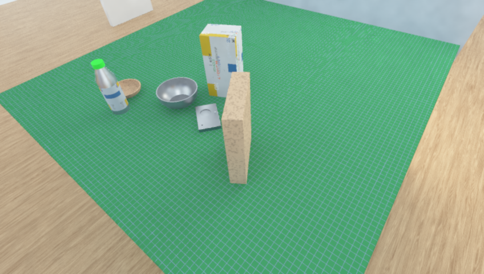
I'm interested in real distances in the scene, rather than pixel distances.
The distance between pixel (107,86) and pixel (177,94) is 20 centimeters.
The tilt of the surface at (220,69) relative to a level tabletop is 90°.
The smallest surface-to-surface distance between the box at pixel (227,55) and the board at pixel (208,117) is 5 centimeters.
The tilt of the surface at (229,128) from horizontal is 90°.
